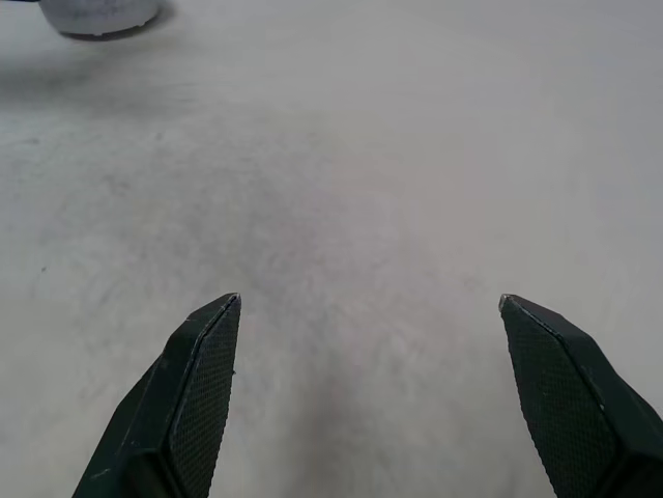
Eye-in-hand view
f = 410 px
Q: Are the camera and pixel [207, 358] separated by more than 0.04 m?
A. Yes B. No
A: A
